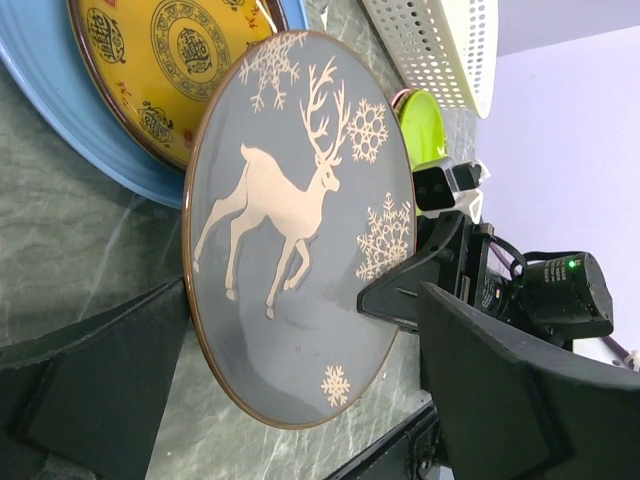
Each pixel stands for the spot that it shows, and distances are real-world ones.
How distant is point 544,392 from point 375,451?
17.53 inches

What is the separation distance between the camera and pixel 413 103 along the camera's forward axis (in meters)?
0.423

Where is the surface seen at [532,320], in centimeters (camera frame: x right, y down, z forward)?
(18.5, 6.7, 33.5)

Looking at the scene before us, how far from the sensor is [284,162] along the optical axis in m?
0.196

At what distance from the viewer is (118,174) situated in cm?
16.6

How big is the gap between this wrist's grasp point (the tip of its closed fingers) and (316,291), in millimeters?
81

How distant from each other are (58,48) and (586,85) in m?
0.914

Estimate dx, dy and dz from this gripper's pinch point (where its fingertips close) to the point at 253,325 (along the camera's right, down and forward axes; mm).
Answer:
(-24, 21, 32)

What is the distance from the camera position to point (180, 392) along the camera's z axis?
0.747 feet

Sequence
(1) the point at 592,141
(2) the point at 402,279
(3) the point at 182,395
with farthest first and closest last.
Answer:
(1) the point at 592,141 > (2) the point at 402,279 > (3) the point at 182,395

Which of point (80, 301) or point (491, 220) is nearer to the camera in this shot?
point (80, 301)

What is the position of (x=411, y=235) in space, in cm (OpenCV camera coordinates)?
(7.3, -0.6, 30.6)

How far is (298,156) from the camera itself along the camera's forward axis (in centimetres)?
20.5

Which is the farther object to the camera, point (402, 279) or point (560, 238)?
point (560, 238)

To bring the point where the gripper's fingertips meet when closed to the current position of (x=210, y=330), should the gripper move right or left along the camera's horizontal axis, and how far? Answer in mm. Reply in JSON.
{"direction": "left", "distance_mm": 37}

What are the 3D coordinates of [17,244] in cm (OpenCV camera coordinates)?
(-12.4, 0.1, 16.0)

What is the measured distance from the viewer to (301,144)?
0.207 metres

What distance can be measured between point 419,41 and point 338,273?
297 mm

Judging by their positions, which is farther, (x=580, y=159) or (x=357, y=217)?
(x=580, y=159)

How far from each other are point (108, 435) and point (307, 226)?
0.145 meters

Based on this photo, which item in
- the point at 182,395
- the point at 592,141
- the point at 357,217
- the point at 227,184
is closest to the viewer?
the point at 227,184

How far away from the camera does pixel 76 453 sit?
0.263ft

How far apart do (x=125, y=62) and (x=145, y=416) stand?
0.161 m

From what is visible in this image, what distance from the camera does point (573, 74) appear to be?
784mm

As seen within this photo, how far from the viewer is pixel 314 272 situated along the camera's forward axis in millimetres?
227

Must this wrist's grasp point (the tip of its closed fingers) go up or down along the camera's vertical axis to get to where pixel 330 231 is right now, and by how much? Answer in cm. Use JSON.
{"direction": "up", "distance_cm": 2.4}

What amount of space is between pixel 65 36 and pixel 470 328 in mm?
196
